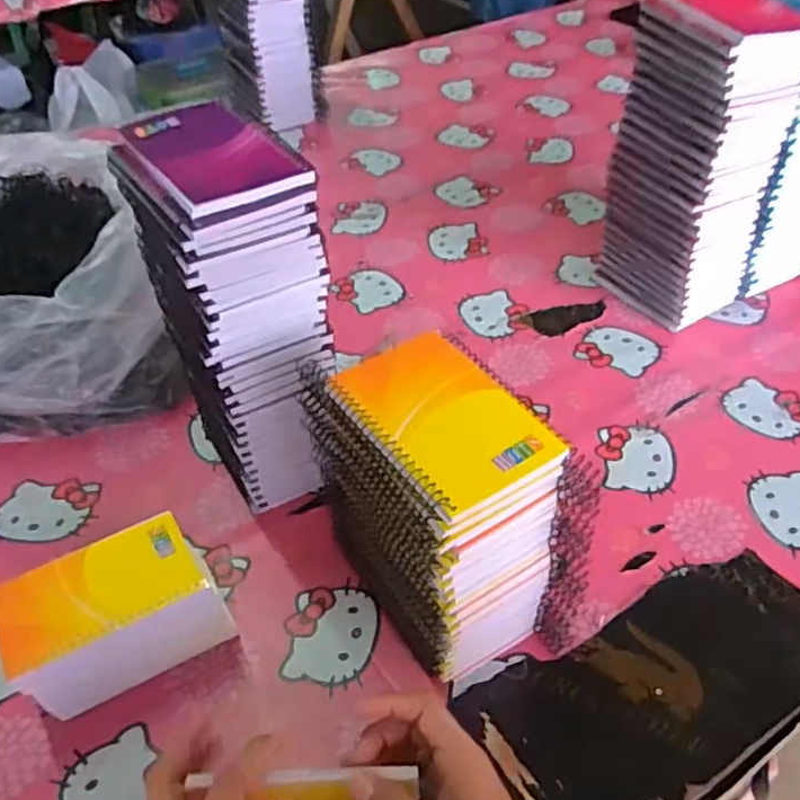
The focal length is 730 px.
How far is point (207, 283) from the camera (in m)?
0.527
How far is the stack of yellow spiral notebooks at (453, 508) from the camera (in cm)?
50.2
